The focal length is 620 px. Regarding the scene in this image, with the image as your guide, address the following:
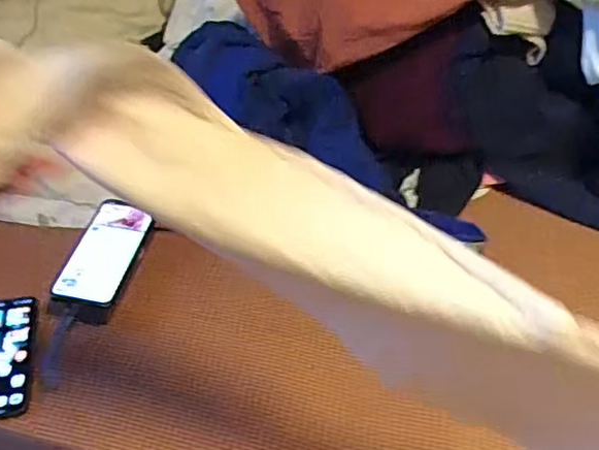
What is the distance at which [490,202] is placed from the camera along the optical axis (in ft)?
2.712

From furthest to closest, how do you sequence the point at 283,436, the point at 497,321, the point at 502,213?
1. the point at 502,213
2. the point at 283,436
3. the point at 497,321

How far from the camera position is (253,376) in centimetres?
67.4

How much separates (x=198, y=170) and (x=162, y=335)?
0.366m

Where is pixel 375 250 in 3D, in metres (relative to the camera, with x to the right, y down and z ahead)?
(0.044, 0.015, 0.361)

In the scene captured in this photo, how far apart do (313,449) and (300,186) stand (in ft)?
1.158

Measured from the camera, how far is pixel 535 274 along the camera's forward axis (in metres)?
0.770

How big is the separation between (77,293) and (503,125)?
1.932ft

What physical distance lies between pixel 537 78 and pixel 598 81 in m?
0.071

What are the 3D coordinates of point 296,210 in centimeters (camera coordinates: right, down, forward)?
(-0.2, -0.9, 36.9)

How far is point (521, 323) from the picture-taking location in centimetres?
33.8

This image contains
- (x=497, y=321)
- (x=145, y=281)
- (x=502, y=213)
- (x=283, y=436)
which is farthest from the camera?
(x=502, y=213)

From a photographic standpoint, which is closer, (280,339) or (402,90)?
(280,339)

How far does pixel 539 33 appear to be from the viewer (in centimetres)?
79.0

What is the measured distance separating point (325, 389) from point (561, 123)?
47.6 cm

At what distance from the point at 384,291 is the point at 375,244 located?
29 millimetres

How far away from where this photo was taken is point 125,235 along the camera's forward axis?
76.5cm

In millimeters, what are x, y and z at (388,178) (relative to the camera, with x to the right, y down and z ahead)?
(115, -61, 807)

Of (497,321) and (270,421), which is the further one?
(270,421)

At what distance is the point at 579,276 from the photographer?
0.774 metres

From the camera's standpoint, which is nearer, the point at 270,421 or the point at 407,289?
the point at 407,289

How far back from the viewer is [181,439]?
64.4cm

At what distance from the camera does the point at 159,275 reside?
0.728 meters
